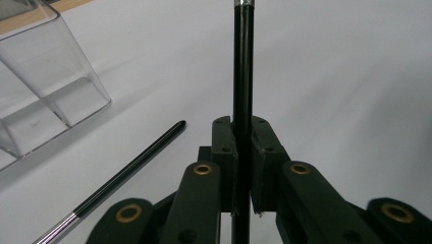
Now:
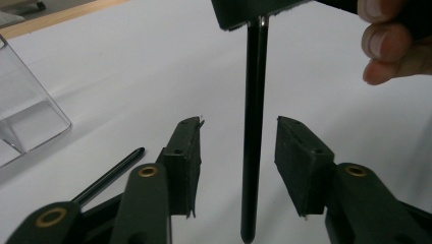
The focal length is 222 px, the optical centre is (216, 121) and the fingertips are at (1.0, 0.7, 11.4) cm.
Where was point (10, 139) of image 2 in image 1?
[58, 113]
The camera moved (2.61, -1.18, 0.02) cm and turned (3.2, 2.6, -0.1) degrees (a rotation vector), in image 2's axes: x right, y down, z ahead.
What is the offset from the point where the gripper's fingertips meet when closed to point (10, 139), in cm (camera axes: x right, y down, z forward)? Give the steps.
Same point in image 1: (58, 113)
Lens distortion: small
With the camera's turn undone = (58, 113) rotated by (-3.2, -2.6, 0.1) degrees = (42, 125)
Shift in x = 42 - 10 = 32 px
Pixels from centre = 42 - 216 = -174 px
Depth = (focal length * move right - pixels from centre * move ahead) / shift = (222 * 2.61 - (-174) * 0.02) / 32 = (579.42 - (-3.48)) / 32 = 582.9 / 32 = 18.2 cm
Right of the camera ~ -17.1 cm
Down from the camera ~ 1.5 cm
Offset = (right, down, depth) - fingertips = (-17.1, 1.5, 18.2) - (1.0, 0.7, 11.4) = (-18.1, 0.8, 6.8) cm
Between the fingers? no
